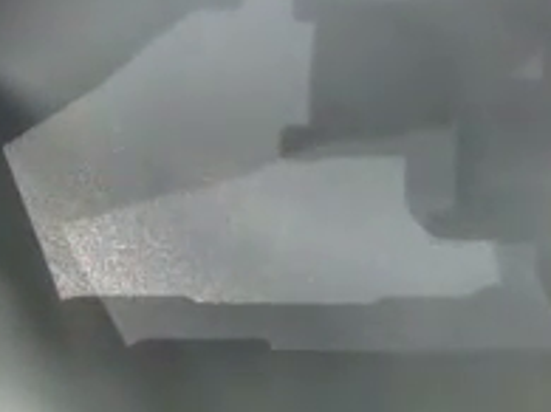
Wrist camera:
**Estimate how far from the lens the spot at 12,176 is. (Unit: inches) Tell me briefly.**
In this image, the depth of the spot at 12,176 is roughly 5.2 in.

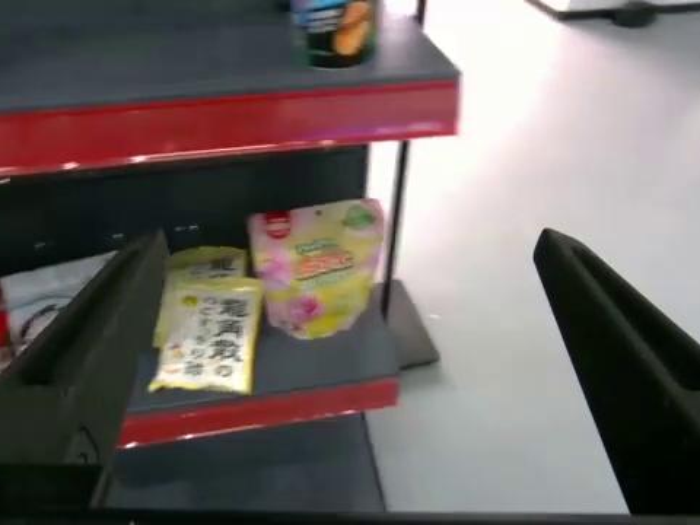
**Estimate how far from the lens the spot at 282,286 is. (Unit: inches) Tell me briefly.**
In this image, the depth of the spot at 282,286 is roughly 24.7 in.

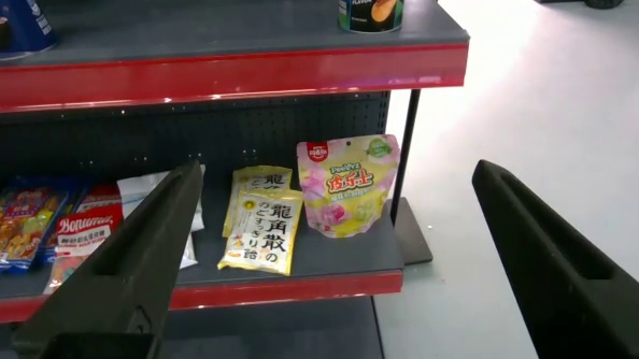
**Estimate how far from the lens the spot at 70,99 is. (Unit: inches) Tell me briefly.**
In this image, the depth of the spot at 70,99 is roughly 12.7 in.

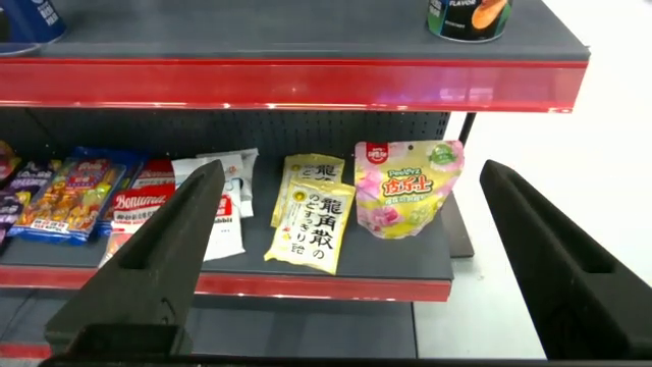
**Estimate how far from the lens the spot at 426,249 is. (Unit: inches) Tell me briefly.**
In this image, the depth of the spot at 426,249 is roughly 24.6 in.

